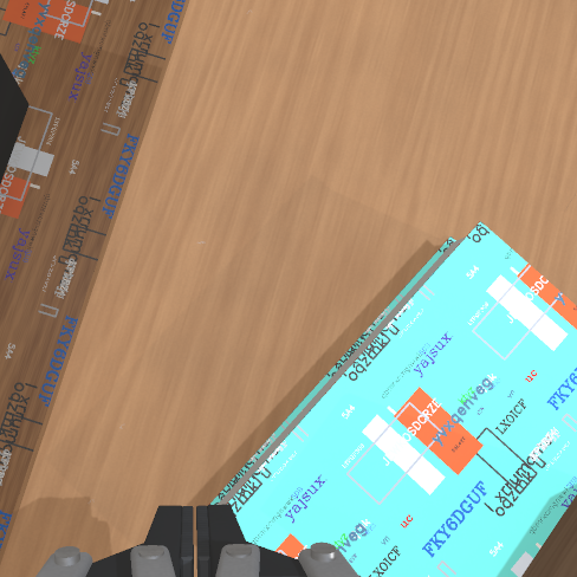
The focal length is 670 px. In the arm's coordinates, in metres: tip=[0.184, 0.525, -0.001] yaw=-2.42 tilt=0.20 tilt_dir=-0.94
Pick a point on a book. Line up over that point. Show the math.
Book: at (443, 435)
Spot straight below the gripper: (190, 488)
Offset right in the picture ≈ 0.080 m
Offset up in the picture ≈ 0.019 m
Picture right, in the arm's axes = (cos(yaw), sin(yaw)) = (cos(-2.42), sin(-2.42)) = (-0.751, -0.661)
Picture up, in the arm's axes = (-sin(yaw), cos(yaw)) = (0.661, -0.751)
Move = offset right · picture right + offset up · picture up = 0.080 · (-0.751, -0.661) + 0.019 · (0.661, -0.751) = (-0.048, -0.067) m
Goal = tip + move = (0.184, 0.525) + (-0.048, -0.067) = (0.136, 0.458) m
Length of the move = √((-0.048)² + (-0.067)²) = 0.082 m
Lined up before moving (within 0.02 m)? 0.082 ≥ 0.02, so no
